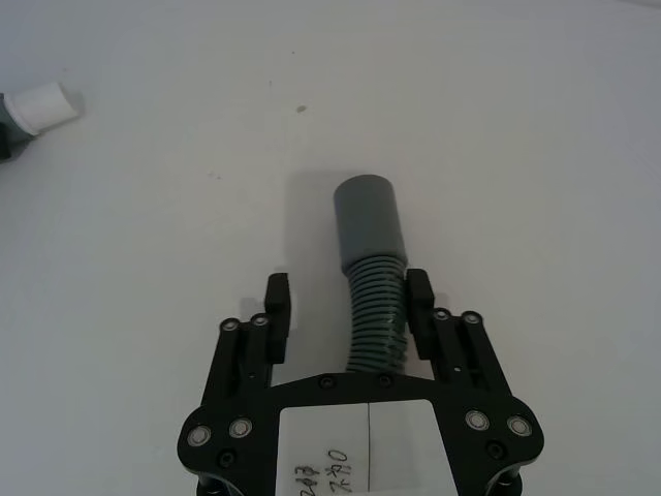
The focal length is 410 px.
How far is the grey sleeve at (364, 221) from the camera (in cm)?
17.2
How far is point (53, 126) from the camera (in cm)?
21.7
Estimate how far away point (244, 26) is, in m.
0.238
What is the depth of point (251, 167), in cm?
19.8
